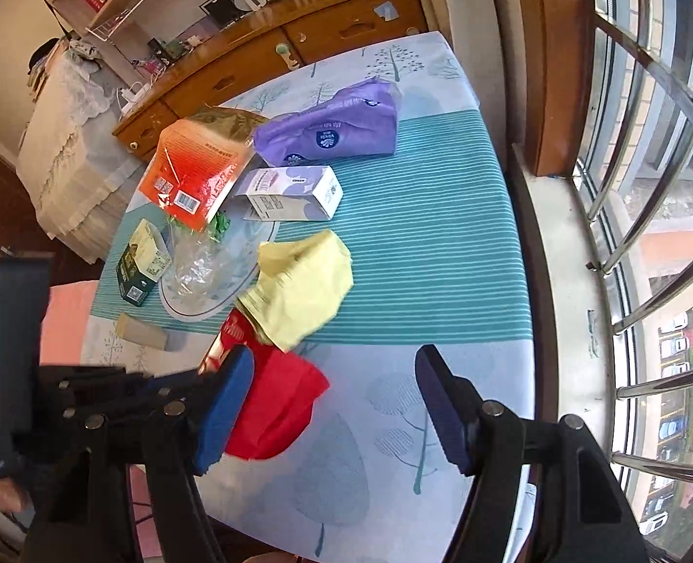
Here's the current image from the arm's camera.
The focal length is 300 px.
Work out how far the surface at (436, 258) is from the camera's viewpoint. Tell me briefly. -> About 20.4 centimeters.
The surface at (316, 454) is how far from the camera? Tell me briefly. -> About 18.0 centimeters from the camera.
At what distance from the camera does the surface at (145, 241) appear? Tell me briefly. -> Roughly 32.8 centimeters from the viewpoint.
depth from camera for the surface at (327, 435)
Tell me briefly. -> Close to 18.4 centimeters.
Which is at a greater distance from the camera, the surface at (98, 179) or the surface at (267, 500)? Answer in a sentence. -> The surface at (98, 179) is the more distant one.
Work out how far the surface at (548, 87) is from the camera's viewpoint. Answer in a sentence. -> Its depth is about 33.3 centimeters.
